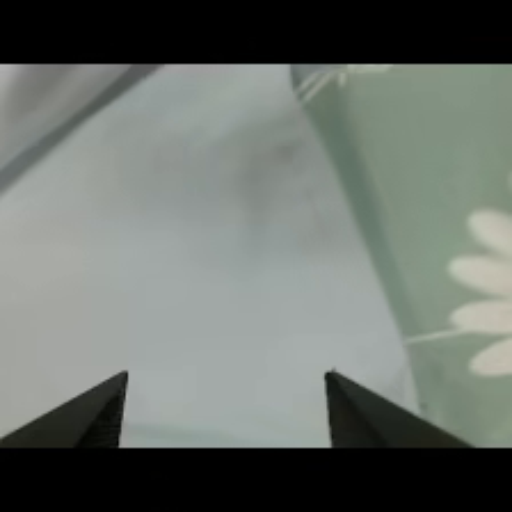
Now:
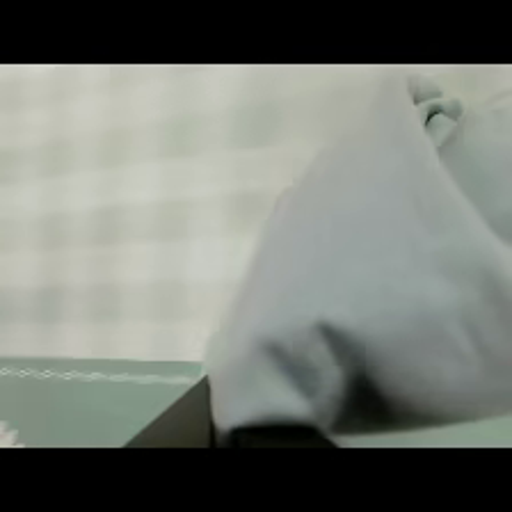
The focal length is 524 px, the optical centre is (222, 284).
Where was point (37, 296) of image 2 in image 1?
out of view
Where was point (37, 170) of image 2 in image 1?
out of view
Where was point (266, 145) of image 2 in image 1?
out of view
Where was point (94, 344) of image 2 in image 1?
out of view
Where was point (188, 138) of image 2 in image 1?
out of view
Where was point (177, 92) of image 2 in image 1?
out of view
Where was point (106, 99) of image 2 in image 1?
out of view
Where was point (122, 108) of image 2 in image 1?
out of view
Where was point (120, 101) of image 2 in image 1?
out of view
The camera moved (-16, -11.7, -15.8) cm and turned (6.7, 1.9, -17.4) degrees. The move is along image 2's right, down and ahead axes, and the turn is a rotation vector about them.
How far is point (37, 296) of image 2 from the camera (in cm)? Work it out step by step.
Match in image 1: out of view, so can't triangulate
Depth ~ 60.3 cm
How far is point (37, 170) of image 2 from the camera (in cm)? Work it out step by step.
Match in image 1: out of view, so can't triangulate
Depth ~ 59.6 cm
